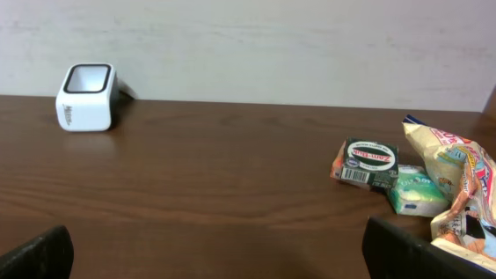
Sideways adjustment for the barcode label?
18.3cm right
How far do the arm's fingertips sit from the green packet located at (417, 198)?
approx. 34.0cm
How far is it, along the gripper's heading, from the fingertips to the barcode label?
approx. 24.9cm
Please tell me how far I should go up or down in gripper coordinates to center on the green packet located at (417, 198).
12.4cm down
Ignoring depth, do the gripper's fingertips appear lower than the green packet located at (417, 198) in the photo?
yes
